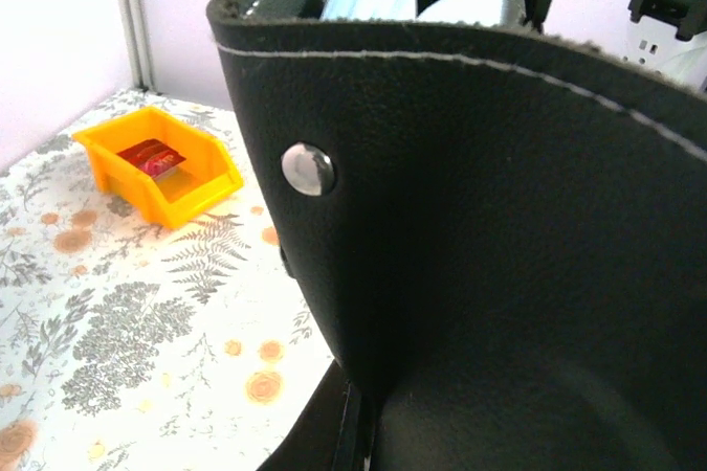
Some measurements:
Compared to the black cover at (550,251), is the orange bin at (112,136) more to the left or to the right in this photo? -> Left
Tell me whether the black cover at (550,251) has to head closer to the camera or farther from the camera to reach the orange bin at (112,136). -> Farther
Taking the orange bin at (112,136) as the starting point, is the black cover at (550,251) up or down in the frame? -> Down
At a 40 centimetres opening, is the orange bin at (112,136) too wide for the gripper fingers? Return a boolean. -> False
